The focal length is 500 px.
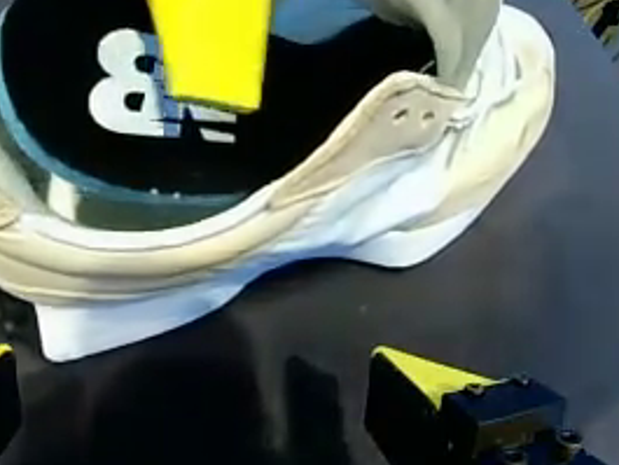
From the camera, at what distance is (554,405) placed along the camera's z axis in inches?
3.00

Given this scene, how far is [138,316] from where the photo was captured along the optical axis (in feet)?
0.560

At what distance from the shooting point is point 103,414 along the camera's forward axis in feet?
0.560

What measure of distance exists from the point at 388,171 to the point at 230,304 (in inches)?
3.68

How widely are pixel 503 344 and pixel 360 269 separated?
0.271ft

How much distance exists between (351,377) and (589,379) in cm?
14.1

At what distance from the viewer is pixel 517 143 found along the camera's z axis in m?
0.197

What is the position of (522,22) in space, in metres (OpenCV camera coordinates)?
(0.113, -0.099, 0.218)

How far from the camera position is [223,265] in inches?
5.06

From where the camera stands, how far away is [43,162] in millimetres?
100

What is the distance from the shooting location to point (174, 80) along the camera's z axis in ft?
0.274

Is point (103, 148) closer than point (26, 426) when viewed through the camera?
Yes

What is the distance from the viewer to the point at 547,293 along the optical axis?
24.1cm

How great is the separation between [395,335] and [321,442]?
0.056 m

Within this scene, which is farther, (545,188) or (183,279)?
(545,188)

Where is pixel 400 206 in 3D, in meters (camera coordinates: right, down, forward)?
(0.032, -0.008, 0.172)

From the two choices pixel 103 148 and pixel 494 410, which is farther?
pixel 103 148
